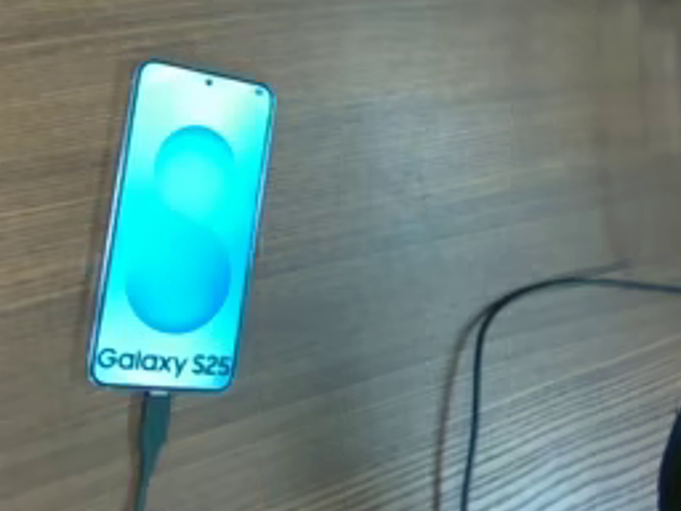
Query: Please, the length of the phone? I need it in centimeters.
Result: 14.3 cm
Query: Could a parallel gripper set to 4 cm close around the phone? Answer yes or no.
Result: no
